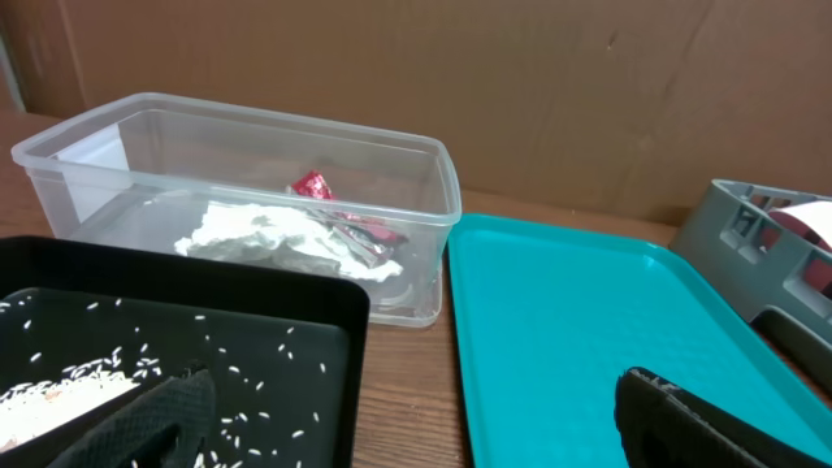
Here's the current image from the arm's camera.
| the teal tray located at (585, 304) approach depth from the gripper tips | 11 in |
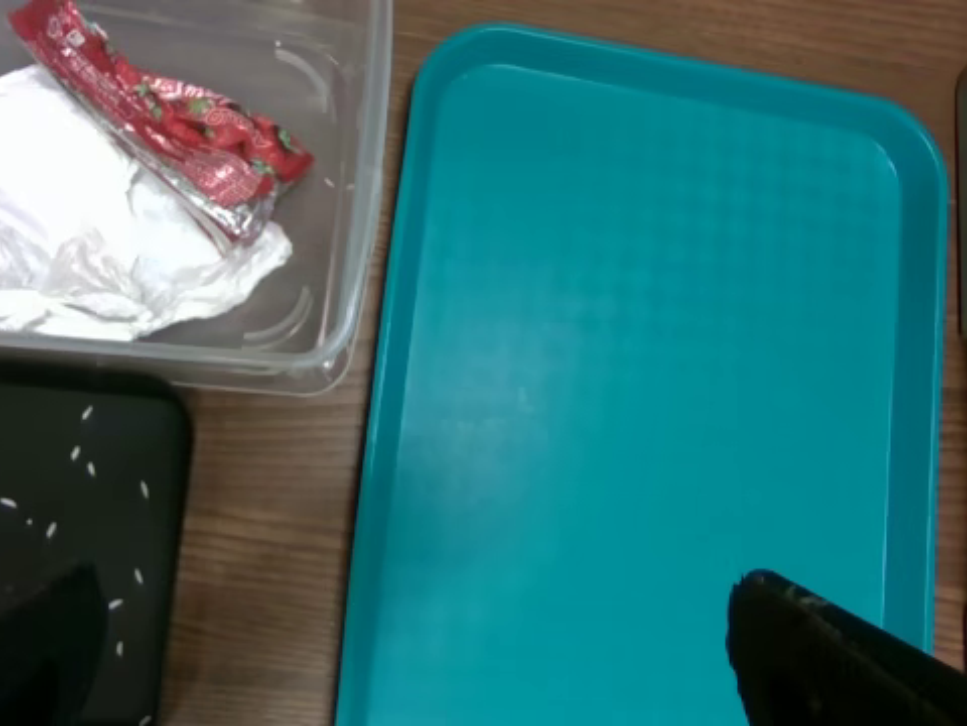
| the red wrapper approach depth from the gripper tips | 9 in |
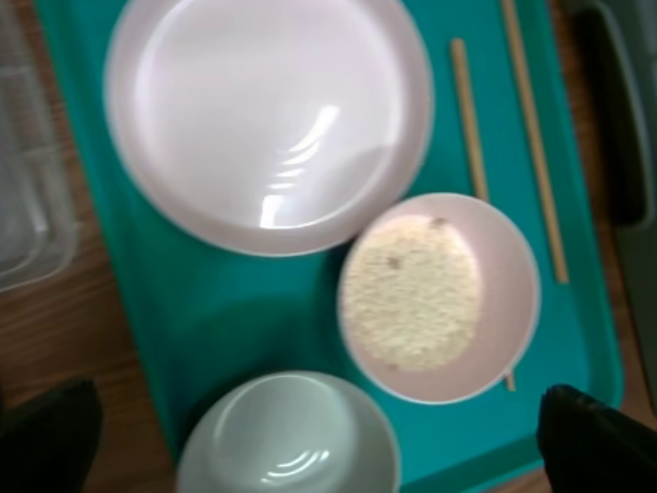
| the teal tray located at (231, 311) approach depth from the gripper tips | 6 in |
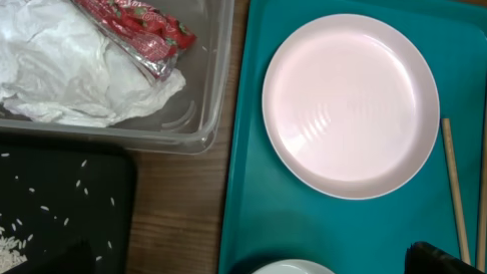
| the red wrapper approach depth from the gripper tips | 9 in |
